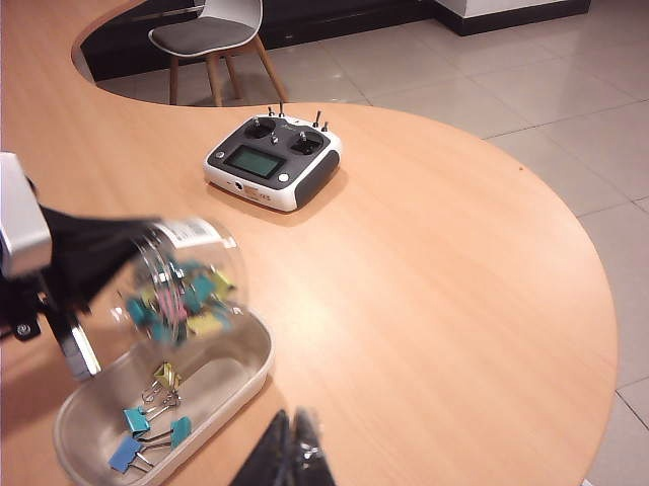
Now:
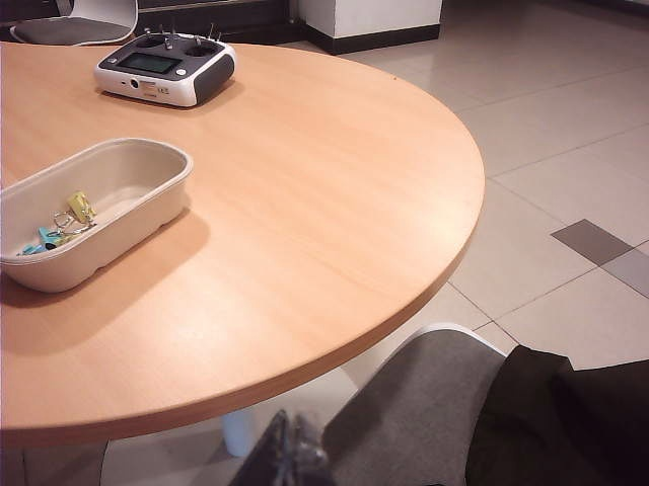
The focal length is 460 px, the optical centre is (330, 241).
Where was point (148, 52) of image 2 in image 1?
[254, 145]
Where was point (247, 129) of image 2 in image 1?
[344, 249]
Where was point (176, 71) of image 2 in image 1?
[279, 176]
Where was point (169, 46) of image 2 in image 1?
[275, 139]
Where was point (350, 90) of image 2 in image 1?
[464, 188]
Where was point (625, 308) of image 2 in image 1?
out of view
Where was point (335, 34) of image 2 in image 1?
[465, 13]
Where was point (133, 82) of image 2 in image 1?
[237, 184]
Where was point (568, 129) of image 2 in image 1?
out of view
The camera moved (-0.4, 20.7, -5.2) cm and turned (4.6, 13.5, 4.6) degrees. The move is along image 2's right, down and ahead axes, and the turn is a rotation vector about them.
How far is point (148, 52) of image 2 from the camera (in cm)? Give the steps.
Match in image 1: (254, 145)
Lens distortion: small
Corrected for the turn = (254, 145) rotated by (-4.6, -13.5, -4.6) degrees = (131, 189)
Disparity in y = 189 − 52 = 137 px
Pixels from centre = 189 − 241 = -52 px
Depth = (focal length × move down − pixels from centre × move ahead) / disparity = (460 × 20.7 − (-52) × (-5.2)) / 137 = (9522 − 270.4) / 137 = 9251.6 / 137 = 67.5 cm
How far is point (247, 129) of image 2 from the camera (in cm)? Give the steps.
Match in image 1: (344, 249)
Lens distortion: small
Corrected for the turn = (344, 249) rotated by (-4.6, -13.5, -4.6) degrees = (236, 290)
Disparity in y = 290 − 129 = 161 px
Pixels from centre = 290 − 241 = 49 px
Depth = (focal length × move down − pixels from centre × move ahead) / disparity = (460 × 20.7 − 49 × (-5.2)) / 161 = (9522 − (-254.8)) / 161 = 9776.8 / 161 = 60.7 cm
